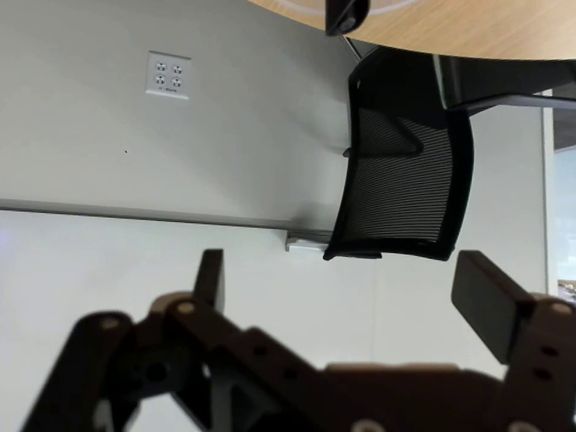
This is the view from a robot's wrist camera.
Estimate the distance between the camera and the point at (140, 111). In centimeters, please.
118.0cm.
Tell me the distance from the viewpoint to the point at (69, 394). In centimeters, please.
8.2cm.
Quick one: how much further out is the point at (2, 100) than the point at (429, 408)? In centimeters, please.
96.4cm.
Depth estimate for the point at (444, 362), please. In centimeters, please.
149.9cm.
Checking: how far is the point at (63, 46) from my camera right now? In centimeters, please.
111.4cm.
Estimate the distance between the camera and the point at (452, 398). In centimeters, please.
9.0cm.
Can you measure the point at (140, 111) to the point at (444, 362)? In centimeters, please.
124.1cm.
